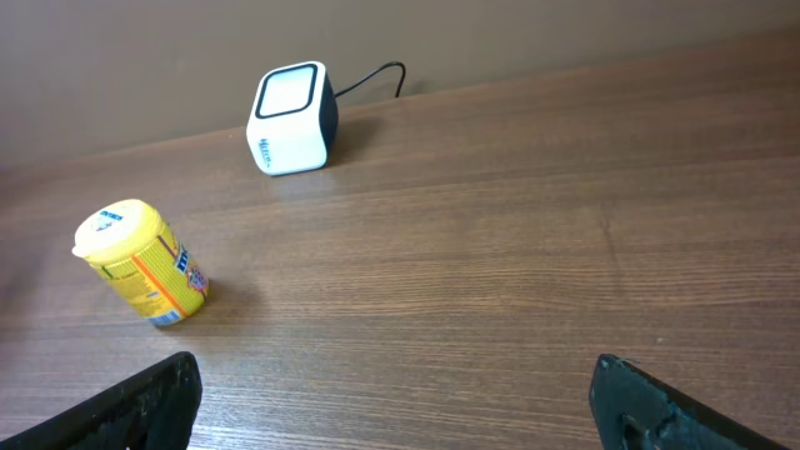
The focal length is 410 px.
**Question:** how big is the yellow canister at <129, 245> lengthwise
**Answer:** 10.1 centimetres

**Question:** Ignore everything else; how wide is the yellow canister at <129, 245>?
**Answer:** 6.1 centimetres

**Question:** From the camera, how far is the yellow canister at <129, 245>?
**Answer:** 27.6 centimetres

